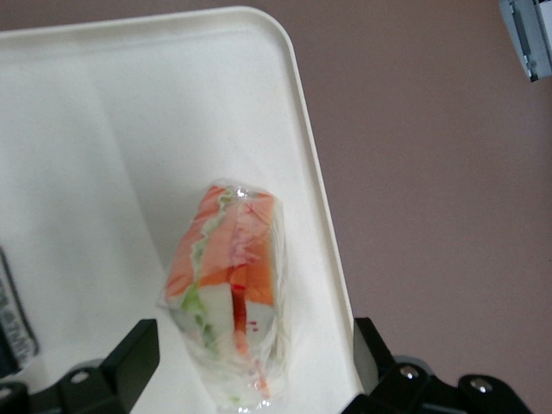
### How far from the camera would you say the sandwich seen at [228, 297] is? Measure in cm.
Somewhere near 12.6 centimetres.

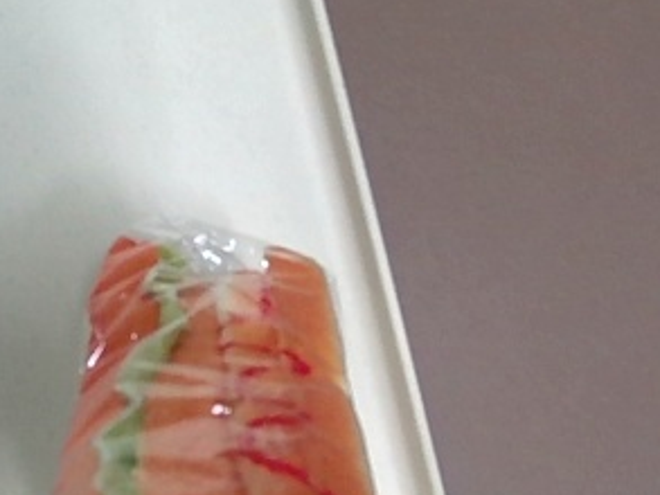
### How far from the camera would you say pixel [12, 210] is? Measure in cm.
Somewhere near 23.9 centimetres.

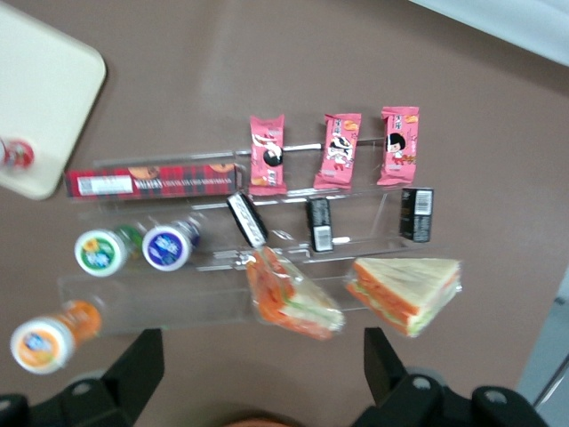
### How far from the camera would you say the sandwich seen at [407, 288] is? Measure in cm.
Somewhere near 37.4 centimetres.

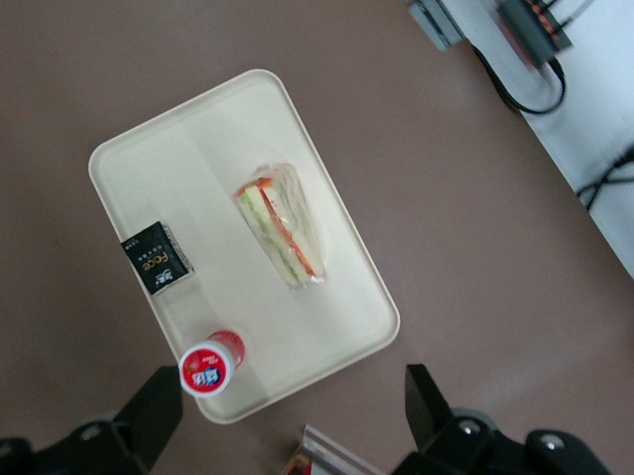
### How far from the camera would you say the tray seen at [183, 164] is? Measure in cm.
Somewhere near 48.1 centimetres.

